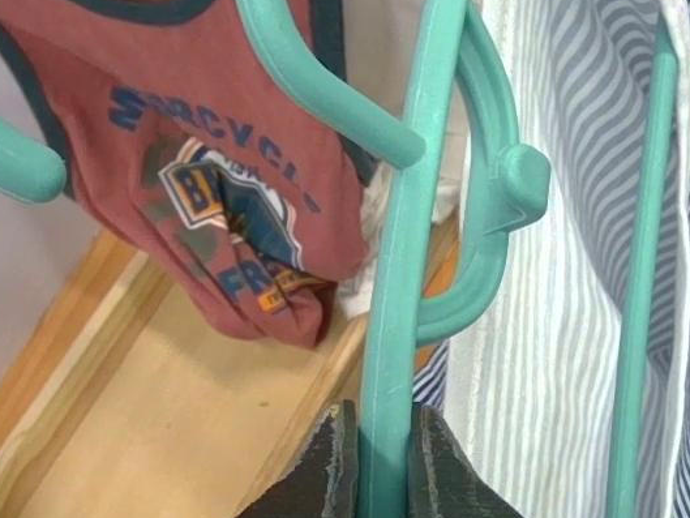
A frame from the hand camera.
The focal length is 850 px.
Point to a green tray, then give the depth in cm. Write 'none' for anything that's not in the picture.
none

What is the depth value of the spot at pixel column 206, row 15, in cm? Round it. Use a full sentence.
The z-distance from the camera to the spot at pixel column 206, row 15 is 48 cm.

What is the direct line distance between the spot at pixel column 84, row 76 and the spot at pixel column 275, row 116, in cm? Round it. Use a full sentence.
The distance from the spot at pixel column 84, row 76 to the spot at pixel column 275, row 116 is 17 cm.

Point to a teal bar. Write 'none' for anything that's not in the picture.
column 391, row 334

